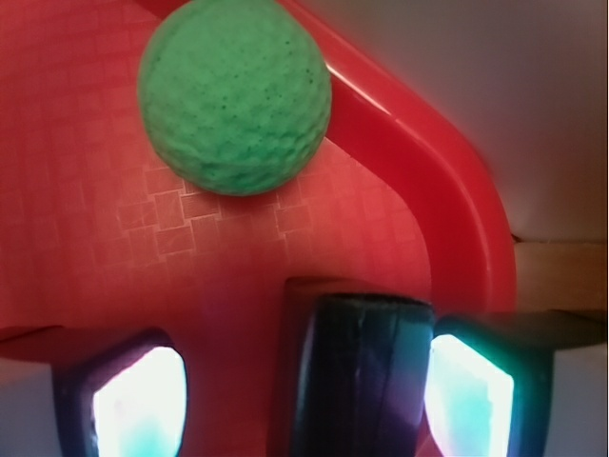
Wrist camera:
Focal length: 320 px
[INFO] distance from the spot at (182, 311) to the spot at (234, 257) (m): 0.021
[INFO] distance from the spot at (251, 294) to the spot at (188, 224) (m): 0.026
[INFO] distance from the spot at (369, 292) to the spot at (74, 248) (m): 0.076
